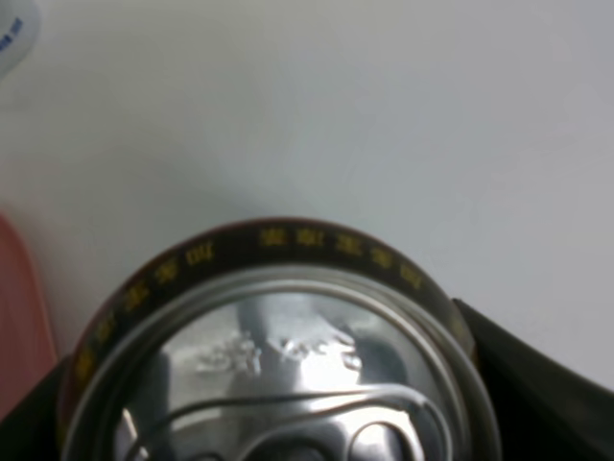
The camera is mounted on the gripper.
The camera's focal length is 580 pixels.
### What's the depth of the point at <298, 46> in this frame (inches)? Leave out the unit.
9.5

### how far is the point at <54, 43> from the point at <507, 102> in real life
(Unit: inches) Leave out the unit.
7.4

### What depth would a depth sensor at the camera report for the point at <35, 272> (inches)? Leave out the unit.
9.0

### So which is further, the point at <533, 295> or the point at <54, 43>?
point at <54, 43>

